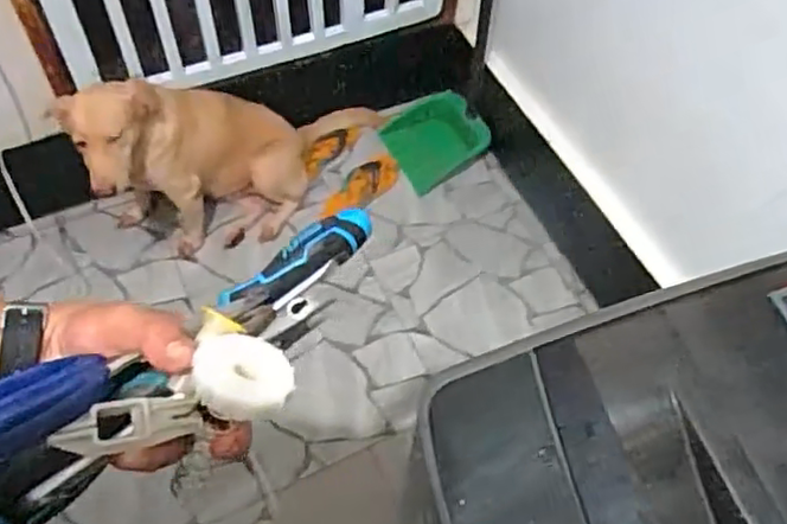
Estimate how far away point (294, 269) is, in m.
0.467
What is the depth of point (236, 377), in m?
0.395
